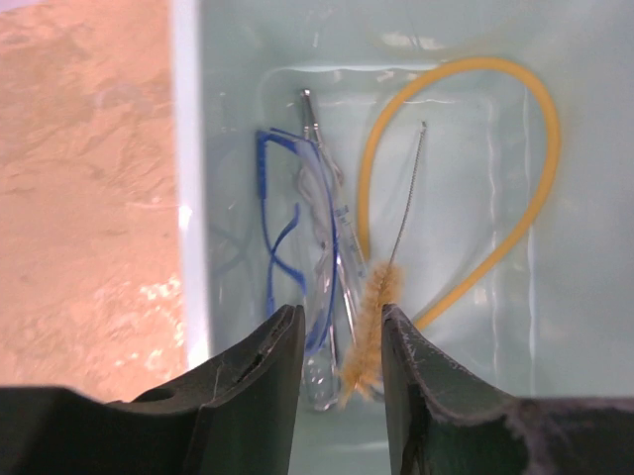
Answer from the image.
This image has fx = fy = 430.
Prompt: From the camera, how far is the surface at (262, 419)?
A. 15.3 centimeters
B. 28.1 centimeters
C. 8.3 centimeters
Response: C. 8.3 centimeters

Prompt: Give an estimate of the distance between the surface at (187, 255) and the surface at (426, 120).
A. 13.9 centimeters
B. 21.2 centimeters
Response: B. 21.2 centimeters

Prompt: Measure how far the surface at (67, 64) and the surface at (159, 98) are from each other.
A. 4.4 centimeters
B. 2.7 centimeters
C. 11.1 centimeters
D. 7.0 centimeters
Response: D. 7.0 centimeters

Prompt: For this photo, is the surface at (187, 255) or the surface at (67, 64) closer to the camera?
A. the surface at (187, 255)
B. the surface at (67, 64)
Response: A. the surface at (187, 255)

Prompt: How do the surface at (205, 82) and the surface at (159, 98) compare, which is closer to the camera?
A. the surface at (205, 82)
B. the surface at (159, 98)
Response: A. the surface at (205, 82)

